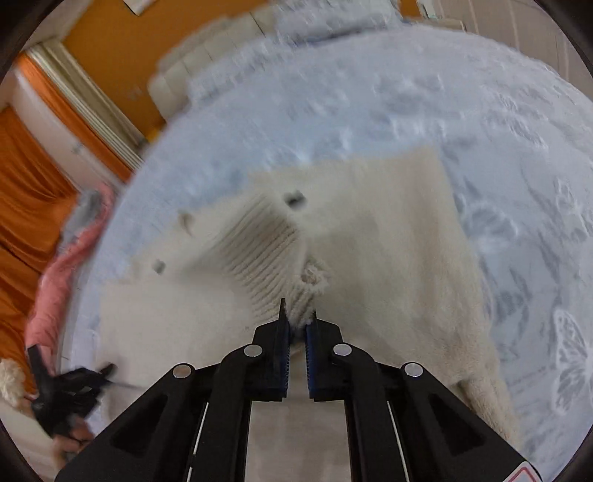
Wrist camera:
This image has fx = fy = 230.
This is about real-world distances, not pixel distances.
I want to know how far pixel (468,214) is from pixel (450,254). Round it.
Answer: 2in
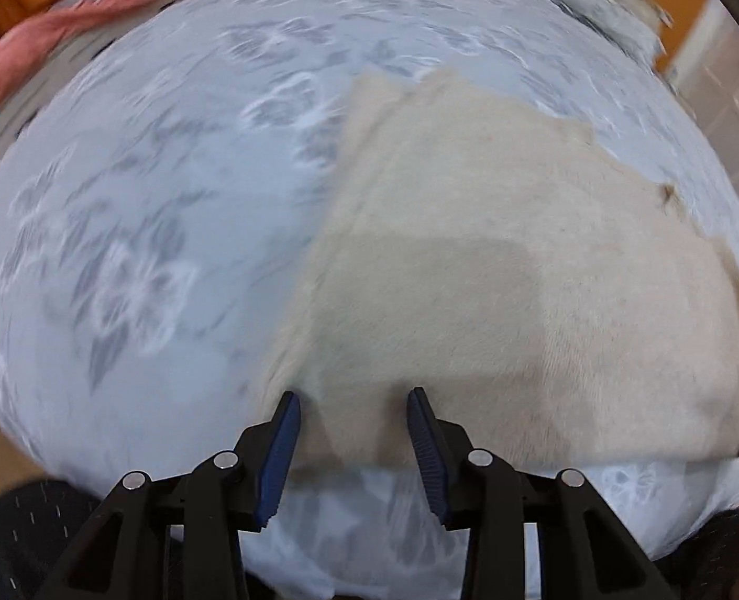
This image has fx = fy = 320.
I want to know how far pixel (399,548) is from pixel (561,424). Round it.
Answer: 4in
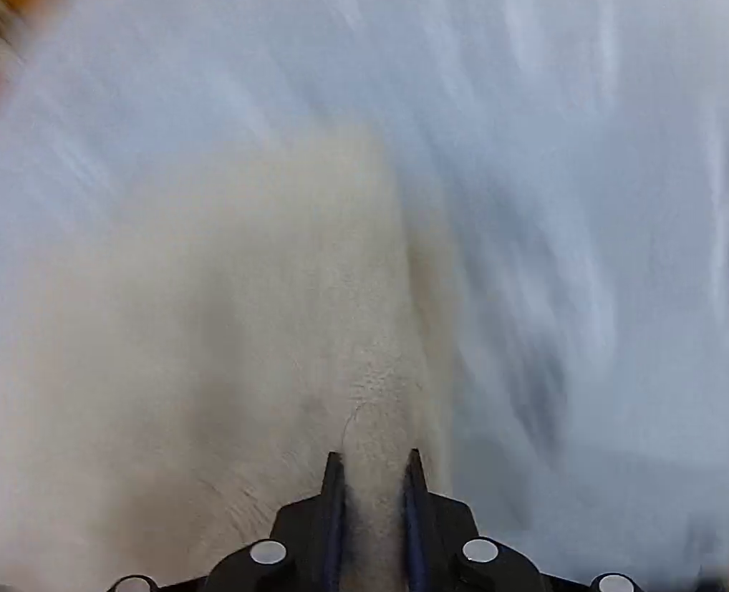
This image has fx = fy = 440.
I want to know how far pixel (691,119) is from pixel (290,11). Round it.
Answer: 11in
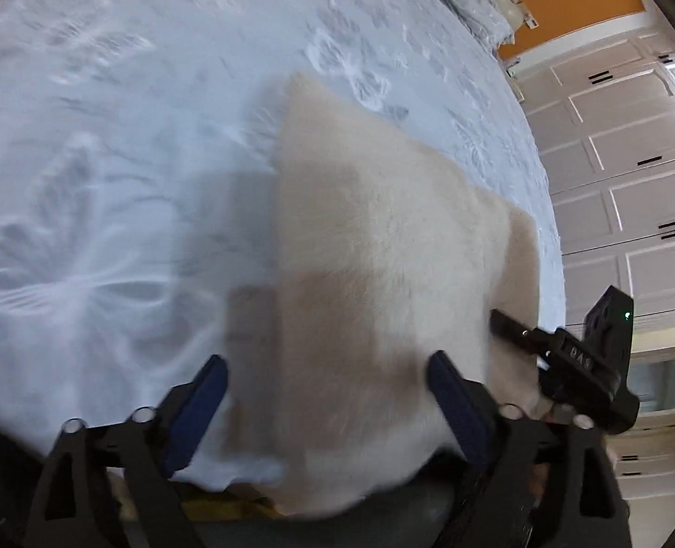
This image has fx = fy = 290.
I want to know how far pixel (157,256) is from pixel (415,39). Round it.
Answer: 22in
